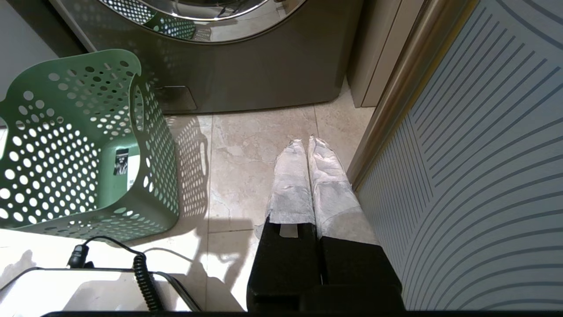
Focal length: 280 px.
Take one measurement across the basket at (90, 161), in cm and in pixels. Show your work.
Actual span ≈ 40.6 cm
Endpoints: (90, 53), (90, 237)
Span in pixels = 237 - 53 = 184 px
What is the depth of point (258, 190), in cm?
80.7
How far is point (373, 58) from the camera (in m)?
0.751
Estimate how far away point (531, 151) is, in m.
0.207
